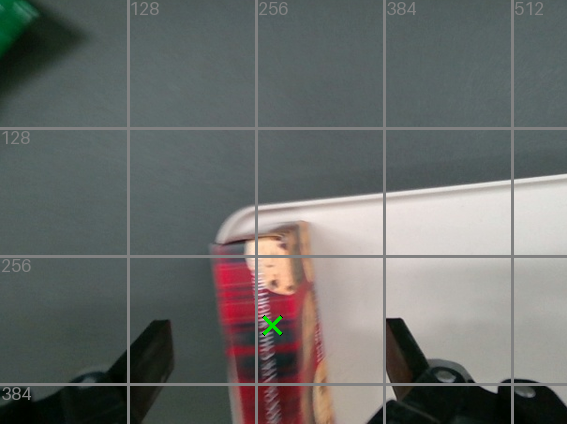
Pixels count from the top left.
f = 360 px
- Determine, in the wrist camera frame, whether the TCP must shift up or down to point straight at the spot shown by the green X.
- Shift down, then it points at the spot shown by the green X.
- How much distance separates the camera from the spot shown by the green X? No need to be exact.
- Close to 18 cm.
